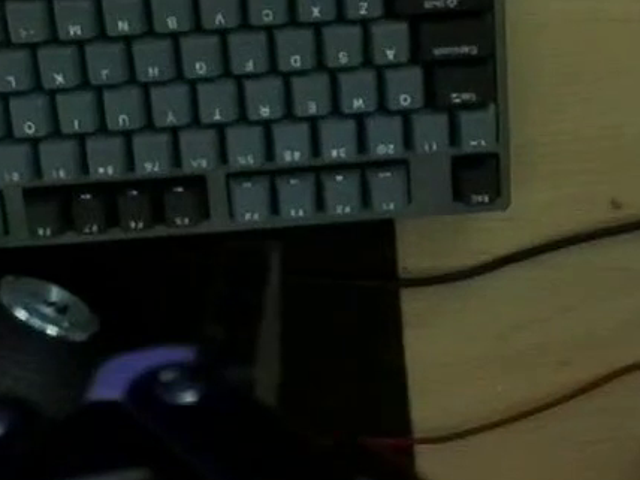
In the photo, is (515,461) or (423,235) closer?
(423,235)

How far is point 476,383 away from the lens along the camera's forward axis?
53.7cm

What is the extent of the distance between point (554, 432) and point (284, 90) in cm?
22.8

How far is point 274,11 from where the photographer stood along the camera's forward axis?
0.434 metres

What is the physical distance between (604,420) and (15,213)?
29.7cm

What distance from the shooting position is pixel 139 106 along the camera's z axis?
450 mm

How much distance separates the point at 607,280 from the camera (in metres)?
0.512

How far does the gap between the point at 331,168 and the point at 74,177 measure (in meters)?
0.106

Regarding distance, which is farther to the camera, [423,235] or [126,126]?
[423,235]

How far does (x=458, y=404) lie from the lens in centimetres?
54.2

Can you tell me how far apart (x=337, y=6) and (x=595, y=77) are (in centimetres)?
12.2

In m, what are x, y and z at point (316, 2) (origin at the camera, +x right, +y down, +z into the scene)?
(-0.001, -0.095, 0.433)

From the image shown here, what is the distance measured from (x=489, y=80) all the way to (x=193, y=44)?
0.121 meters

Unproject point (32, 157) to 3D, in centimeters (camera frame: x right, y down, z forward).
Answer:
(-11.8, -3.4, 45.9)

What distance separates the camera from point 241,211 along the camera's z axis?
0.463m

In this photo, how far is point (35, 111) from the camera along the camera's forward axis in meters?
0.452

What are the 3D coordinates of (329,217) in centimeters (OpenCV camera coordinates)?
(0.4, -1.0, 46.4)

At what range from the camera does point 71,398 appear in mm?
440

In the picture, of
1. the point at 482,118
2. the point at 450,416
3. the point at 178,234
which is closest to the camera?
the point at 482,118

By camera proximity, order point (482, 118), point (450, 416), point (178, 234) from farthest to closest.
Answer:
point (450, 416)
point (178, 234)
point (482, 118)

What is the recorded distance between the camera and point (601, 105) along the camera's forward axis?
18.77 inches

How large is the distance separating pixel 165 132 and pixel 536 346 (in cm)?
20.7
